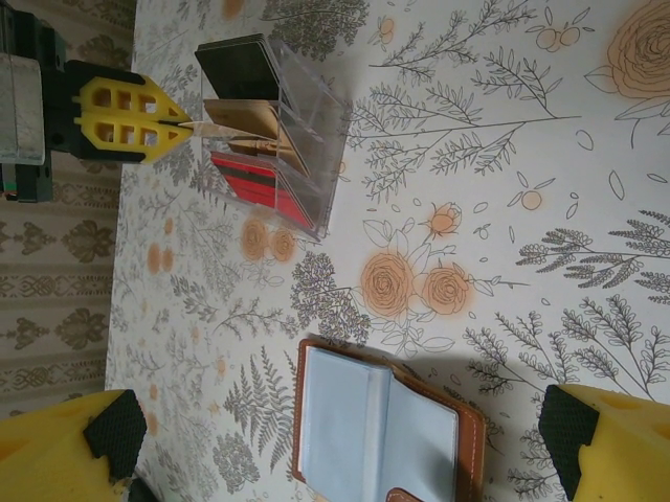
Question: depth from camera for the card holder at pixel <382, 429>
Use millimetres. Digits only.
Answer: 239

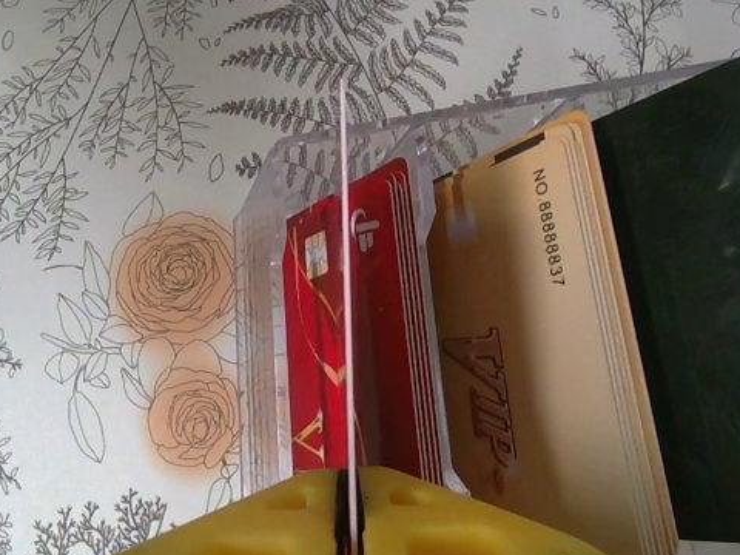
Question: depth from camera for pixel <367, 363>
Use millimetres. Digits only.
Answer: 128

